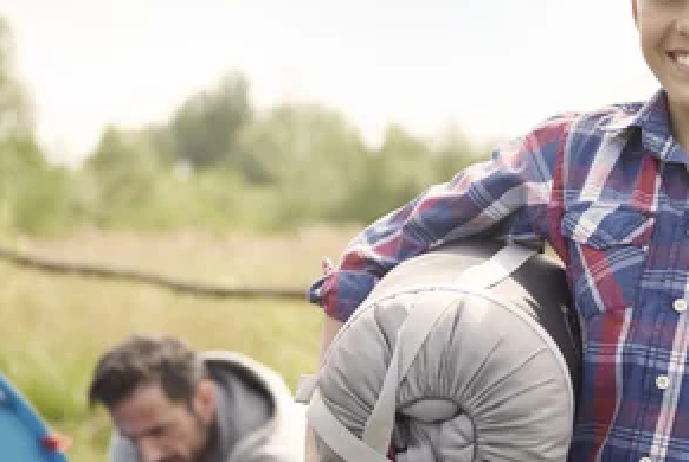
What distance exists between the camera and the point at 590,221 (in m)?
1.44

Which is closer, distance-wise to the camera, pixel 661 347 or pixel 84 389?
pixel 661 347

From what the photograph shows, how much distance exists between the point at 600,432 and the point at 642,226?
0.80 feet

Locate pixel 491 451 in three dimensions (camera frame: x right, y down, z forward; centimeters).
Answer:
(15, 23, 124)

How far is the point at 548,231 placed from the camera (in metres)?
1.49

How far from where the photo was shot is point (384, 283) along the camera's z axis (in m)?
1.36

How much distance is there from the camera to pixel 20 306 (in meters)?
7.26

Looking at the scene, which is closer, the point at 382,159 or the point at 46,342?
the point at 46,342

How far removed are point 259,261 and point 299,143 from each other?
78.0 feet

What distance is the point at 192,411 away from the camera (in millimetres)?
2846

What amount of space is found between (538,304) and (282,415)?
1.64 meters

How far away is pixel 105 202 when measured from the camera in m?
29.4

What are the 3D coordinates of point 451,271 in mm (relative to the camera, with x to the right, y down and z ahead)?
(117, 44, 1344)

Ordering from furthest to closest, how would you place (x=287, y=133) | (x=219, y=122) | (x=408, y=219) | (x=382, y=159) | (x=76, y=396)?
(x=219, y=122) → (x=287, y=133) → (x=382, y=159) → (x=76, y=396) → (x=408, y=219)

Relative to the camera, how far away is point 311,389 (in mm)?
1395

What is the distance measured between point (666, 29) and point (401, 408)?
53 cm

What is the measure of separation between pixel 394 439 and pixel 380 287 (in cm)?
18

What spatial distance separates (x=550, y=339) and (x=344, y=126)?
30310 mm

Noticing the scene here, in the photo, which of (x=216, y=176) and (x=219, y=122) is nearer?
(x=216, y=176)

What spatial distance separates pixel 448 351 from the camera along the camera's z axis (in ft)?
4.03

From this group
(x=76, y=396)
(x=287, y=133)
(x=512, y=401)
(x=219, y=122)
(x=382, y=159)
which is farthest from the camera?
(x=219, y=122)

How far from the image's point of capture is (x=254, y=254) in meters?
9.27

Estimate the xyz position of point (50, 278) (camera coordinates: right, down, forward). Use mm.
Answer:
(-1748, 284, 7313)
